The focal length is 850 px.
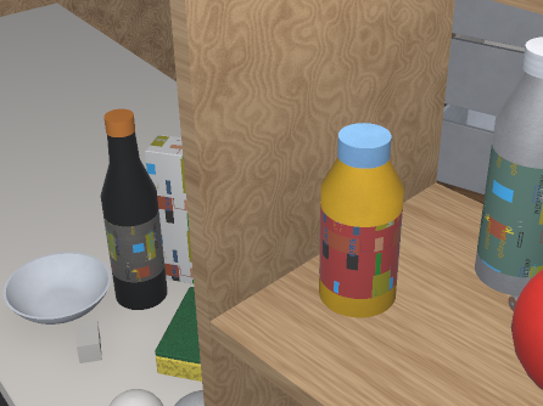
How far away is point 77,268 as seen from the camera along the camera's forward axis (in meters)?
0.997

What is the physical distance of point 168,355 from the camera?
85.4 cm

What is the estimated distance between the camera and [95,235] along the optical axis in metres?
1.082

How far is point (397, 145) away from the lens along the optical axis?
1.970 feet

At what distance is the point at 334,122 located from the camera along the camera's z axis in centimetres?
53.9

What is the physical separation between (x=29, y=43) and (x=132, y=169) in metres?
0.849

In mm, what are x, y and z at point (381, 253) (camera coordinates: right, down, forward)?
(65, 30, 506)

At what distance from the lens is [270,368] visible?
0.497 meters

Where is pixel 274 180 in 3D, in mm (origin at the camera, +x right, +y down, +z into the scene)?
(2, -14, 520)

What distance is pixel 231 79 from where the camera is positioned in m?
0.459

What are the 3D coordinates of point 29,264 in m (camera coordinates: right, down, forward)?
(-0.281, 0.071, 0.984)

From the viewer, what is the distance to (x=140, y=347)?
908mm

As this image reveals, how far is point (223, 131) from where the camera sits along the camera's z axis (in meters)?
0.471
